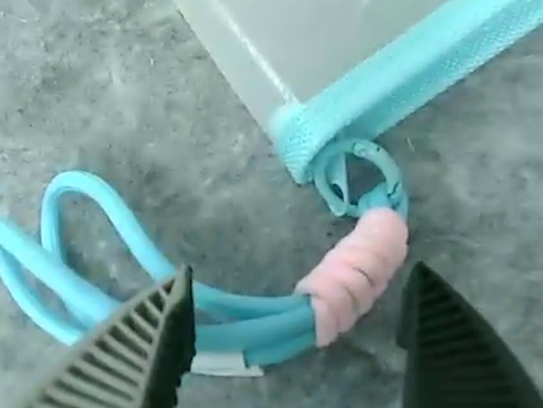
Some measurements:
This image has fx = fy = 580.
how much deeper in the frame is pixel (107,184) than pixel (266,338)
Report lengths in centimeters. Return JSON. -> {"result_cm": 3.6}
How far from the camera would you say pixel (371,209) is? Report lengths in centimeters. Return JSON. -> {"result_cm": 14.8}
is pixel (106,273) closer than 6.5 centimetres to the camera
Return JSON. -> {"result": false}
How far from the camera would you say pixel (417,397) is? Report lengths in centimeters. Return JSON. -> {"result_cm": 9.2}
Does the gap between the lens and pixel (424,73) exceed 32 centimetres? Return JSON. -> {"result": false}
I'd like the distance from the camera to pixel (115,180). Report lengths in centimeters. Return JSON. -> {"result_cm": 16.7}
